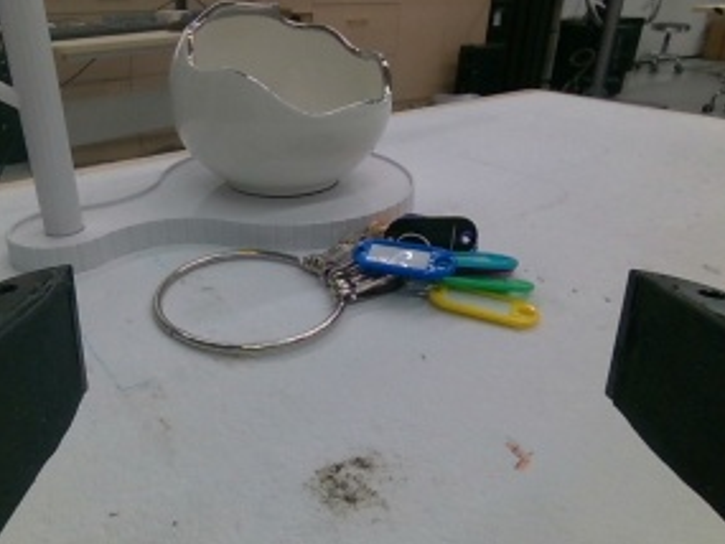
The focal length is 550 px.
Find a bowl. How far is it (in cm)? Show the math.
Pixel: (281, 133)
Opposite edges: (173, 64), (373, 144)
Apparent size = √((373 − 173)² + (144 − 64)²) = 215 px
Real size ≈ 12.3 cm
Depth = focal length × real size ÷ apparent size = 550 × 12.3 ÷ 215 = 31.5 cm
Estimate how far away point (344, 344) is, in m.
0.23
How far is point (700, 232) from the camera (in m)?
0.33
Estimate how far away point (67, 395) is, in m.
0.09
